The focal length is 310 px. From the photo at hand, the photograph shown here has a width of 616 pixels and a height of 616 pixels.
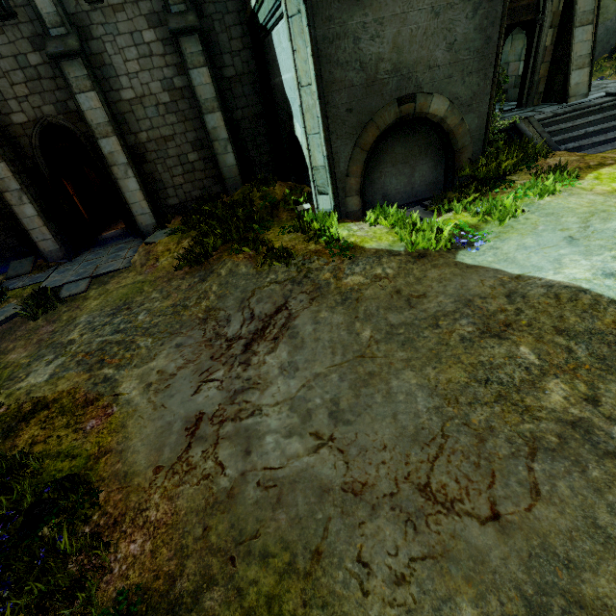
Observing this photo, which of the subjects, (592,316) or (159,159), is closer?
(592,316)

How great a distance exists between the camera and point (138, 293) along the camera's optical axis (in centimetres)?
781

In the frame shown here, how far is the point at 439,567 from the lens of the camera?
254cm

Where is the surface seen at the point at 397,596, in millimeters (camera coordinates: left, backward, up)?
(-709, -2451, -2294)

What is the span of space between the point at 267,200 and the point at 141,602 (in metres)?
8.67

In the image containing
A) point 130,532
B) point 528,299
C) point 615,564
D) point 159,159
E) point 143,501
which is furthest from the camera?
point 159,159

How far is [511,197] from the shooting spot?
6781 millimetres

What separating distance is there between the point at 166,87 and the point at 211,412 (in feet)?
34.3

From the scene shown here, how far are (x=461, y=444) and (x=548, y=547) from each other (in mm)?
968

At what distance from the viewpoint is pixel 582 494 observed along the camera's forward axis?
108 inches

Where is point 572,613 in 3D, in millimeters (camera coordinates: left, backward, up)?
(-1908, -2225, -2207)

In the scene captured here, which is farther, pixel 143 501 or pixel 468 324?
pixel 468 324

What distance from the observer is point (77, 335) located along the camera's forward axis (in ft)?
21.9

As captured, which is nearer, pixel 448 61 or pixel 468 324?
pixel 468 324

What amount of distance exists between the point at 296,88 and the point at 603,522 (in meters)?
8.06

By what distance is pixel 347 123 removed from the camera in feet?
23.0

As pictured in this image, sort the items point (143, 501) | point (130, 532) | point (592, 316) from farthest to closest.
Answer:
point (592, 316), point (143, 501), point (130, 532)

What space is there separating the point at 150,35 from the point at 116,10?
2.97 ft

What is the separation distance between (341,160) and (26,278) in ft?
34.2

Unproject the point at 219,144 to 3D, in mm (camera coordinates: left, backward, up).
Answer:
(2884, -10086, 5342)

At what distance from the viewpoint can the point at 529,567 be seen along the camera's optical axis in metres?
2.44

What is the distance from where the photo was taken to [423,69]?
682cm

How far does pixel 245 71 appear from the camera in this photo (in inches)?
393
